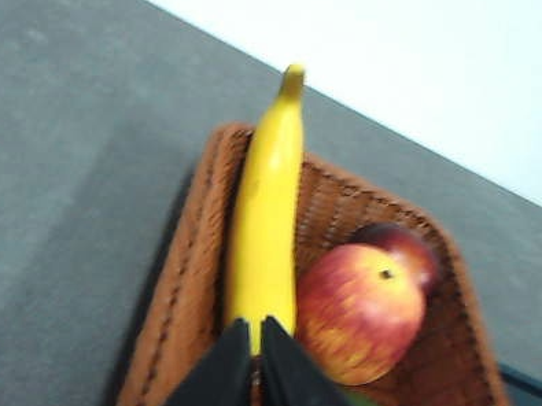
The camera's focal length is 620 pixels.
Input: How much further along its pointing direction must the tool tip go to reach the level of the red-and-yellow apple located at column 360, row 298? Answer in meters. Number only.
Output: 0.178
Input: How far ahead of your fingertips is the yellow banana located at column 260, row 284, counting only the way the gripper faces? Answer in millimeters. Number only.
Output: 178
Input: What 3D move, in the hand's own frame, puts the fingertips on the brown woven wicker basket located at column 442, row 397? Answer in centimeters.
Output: right: 10.3; down: 16.1; forward: 18.0
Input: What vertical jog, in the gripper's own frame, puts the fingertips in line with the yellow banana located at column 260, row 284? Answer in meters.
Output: down: 0.089
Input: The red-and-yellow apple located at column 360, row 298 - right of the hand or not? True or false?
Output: True
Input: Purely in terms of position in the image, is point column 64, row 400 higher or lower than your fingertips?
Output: Lower
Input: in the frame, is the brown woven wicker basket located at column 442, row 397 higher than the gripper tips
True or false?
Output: False
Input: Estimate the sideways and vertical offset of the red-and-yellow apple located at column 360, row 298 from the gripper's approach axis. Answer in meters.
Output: right: 0.053; down: 0.097
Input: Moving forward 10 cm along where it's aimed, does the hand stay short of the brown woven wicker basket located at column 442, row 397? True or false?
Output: True
